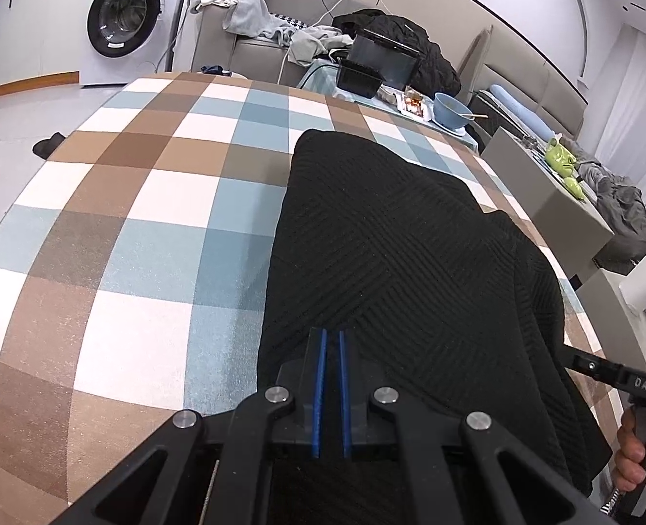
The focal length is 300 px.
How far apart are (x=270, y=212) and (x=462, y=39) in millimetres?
2882

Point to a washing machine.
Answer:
(125,18)

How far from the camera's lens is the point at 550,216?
2.019 feet

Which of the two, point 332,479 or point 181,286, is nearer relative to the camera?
point 332,479

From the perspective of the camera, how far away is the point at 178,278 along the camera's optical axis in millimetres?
173

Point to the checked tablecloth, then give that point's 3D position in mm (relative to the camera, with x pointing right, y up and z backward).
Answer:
[125,246], at (-136, 11, -171)

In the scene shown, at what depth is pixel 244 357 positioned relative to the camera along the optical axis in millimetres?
156

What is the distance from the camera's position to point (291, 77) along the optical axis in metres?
1.269

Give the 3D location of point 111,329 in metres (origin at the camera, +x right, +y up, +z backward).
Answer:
(-0.121, -0.039, -0.135)

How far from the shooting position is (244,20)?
1016 millimetres

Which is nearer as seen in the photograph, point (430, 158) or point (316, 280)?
point (316, 280)

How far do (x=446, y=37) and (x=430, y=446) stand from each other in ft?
9.577

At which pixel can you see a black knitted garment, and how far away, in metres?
[392, 246], 0.182 metres

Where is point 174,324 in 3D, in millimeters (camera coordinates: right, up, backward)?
(-86, -35, -153)

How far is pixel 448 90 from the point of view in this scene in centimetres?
138.0

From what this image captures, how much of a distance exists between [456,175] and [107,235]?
0.472m

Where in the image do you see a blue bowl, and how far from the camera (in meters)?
[450, 110], 0.912 meters

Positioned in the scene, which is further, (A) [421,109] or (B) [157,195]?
(A) [421,109]

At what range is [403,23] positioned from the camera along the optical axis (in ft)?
4.400

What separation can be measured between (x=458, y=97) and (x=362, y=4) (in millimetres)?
1173

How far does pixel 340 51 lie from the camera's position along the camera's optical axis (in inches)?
44.57
